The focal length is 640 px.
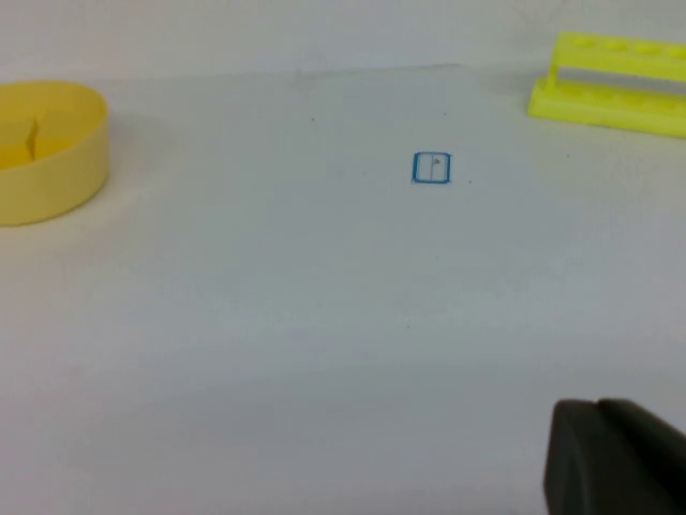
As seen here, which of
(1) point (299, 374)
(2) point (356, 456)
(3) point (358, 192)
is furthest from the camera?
(3) point (358, 192)

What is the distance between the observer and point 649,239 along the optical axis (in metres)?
0.387

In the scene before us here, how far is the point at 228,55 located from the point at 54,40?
0.147m

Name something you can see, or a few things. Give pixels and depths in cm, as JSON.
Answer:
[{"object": "yellow bowl", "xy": [64, 161], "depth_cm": 39.1}, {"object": "yellow rack", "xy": [615, 91], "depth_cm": 48.8}]

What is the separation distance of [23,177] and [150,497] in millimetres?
212

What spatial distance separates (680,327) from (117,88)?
1.507 feet

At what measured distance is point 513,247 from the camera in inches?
15.22

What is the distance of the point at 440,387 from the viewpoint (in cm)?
31.2

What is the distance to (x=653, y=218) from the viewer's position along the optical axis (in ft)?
1.322

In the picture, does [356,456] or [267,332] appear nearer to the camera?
[356,456]

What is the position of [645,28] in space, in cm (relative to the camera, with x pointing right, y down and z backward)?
(26.6, -20.1, -55.3)

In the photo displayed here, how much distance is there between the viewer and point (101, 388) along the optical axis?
12.36 inches

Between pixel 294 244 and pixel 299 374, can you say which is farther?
pixel 294 244

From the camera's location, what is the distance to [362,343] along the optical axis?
33.3cm

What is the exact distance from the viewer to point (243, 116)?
0.514m

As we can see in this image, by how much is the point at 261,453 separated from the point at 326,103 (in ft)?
1.060

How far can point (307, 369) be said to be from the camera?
1.054 feet

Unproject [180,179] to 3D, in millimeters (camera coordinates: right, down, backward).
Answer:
(-106, -59, -448)
